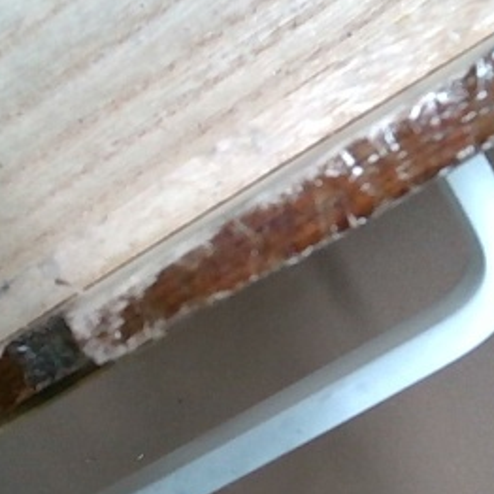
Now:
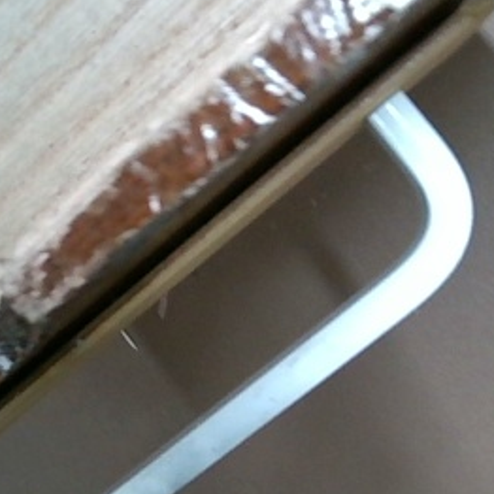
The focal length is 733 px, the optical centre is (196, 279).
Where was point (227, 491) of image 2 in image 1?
[148, 375]
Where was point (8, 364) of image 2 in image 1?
moved
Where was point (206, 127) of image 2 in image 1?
moved
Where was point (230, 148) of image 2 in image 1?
moved
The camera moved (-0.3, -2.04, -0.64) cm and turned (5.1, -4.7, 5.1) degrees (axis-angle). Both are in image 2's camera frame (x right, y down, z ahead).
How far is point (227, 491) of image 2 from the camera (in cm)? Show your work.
Same point in image 1: (148, 375)
Lens distortion: small
Corrected for the turn = (148, 375) rotated by (-5.1, 4.7, -5.1) degrees = (220, 443)
Shift in y = 443 − 491 = -48 px
Pixels from centre = 443 − 279 = 164 px
Depth = (focal length × move down − pixels from centre × move ahead) ÷ shift = (733 × (-2.04) − 164 × (-0.64)) ÷ (-48) = (-1495.32 − (-104.96)) ÷ (-48) = -1390.36 ÷ (-48) = 29.0 cm
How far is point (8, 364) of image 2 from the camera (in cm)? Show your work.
Same point in image 1: it moved, so can't triangulate
Depth ≈ 10.3 cm
